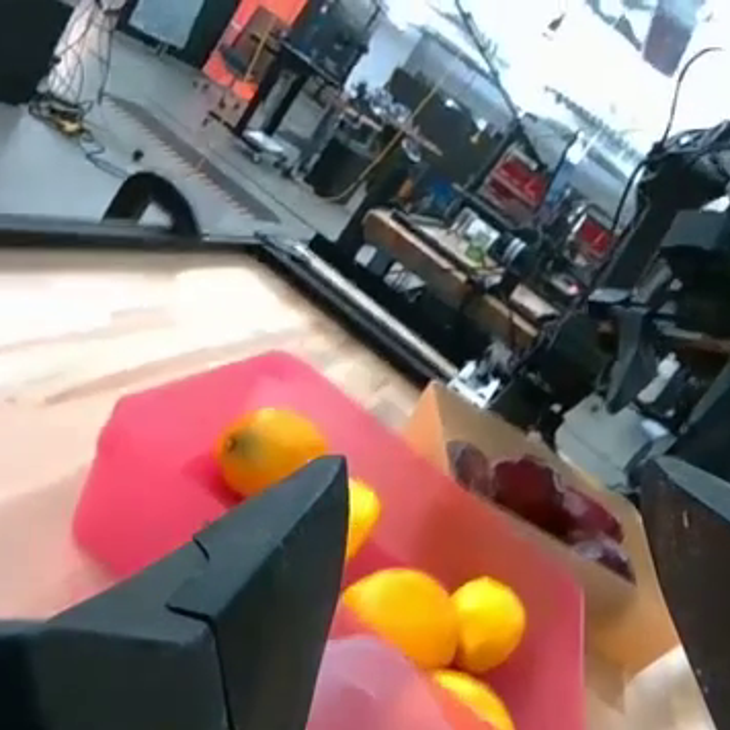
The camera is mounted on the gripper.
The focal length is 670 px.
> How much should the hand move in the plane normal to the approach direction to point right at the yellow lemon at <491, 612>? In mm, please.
right 17 mm, down 204 mm
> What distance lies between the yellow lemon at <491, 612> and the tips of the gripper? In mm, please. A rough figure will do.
298 mm
